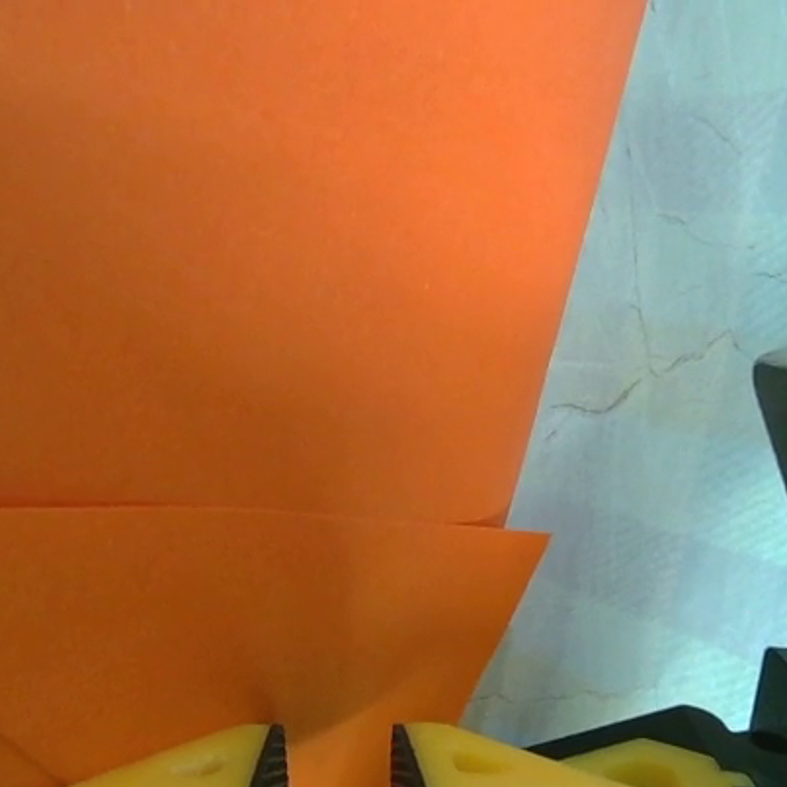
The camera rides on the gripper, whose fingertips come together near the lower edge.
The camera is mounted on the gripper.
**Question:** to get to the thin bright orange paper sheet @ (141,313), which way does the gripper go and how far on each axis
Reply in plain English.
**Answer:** It's 1.7 centimetres to the left, 5.6 centimetres up and 0.3 centimetres back.

